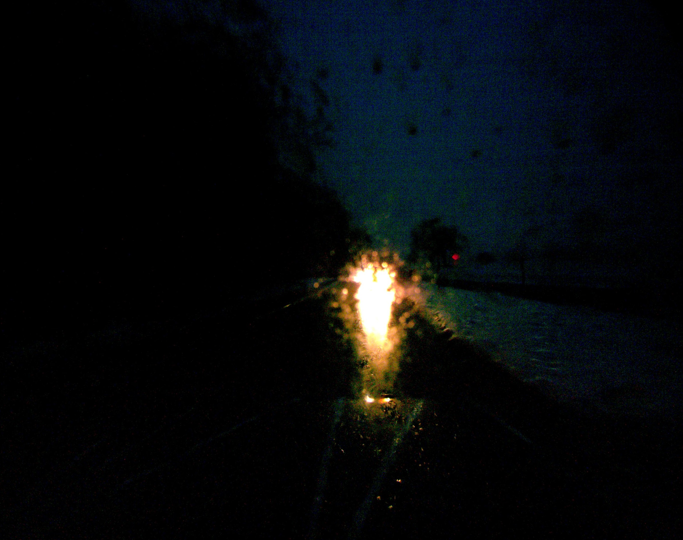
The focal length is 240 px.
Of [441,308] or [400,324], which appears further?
[441,308]

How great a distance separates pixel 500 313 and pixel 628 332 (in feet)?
8.40

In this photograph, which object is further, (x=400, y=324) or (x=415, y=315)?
(x=415, y=315)

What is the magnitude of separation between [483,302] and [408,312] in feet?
9.14

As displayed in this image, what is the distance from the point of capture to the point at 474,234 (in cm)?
2524

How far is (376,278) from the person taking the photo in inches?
799

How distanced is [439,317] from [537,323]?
228 cm

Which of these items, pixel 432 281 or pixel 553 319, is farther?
pixel 432 281

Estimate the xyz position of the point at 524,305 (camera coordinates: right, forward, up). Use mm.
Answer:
(6289, 8321, -1218)

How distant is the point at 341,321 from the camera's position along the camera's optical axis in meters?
8.06

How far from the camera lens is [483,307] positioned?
8.10 meters

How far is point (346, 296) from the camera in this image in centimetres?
1482

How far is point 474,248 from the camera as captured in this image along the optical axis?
2559cm

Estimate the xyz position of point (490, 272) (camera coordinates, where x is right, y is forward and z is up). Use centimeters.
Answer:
(1603, 2610, -31)

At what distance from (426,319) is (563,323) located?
326cm

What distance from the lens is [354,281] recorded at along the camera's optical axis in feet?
90.3

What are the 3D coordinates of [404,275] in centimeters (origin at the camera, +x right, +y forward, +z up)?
(954, 3624, -84)

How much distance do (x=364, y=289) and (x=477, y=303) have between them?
454 inches

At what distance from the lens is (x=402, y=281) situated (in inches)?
1010

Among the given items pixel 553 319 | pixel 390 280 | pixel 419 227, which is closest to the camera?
pixel 553 319

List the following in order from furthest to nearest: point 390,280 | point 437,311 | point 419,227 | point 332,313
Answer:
point 419,227, point 390,280, point 332,313, point 437,311

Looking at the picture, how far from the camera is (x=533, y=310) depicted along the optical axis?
721 centimetres

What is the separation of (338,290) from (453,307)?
36.0 feet
